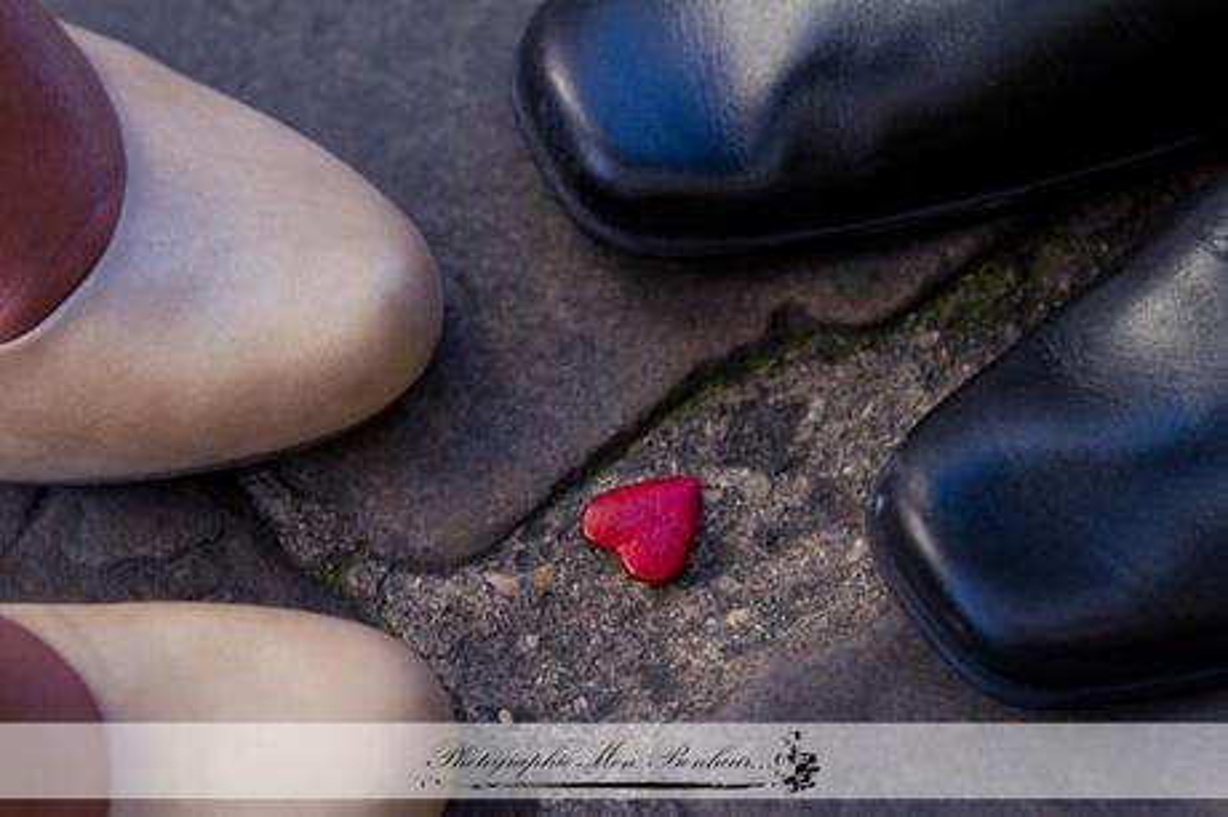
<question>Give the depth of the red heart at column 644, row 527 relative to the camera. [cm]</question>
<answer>~52.6 cm</answer>
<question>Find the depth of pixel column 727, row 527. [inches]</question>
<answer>~20.9 in</answer>
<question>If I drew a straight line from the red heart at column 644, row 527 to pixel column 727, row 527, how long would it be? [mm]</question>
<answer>~16 mm</answer>
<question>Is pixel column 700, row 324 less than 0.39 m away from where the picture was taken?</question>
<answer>no</answer>
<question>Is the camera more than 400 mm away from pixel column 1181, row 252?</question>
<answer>yes</answer>
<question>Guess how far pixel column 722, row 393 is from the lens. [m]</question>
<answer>~0.544 m</answer>
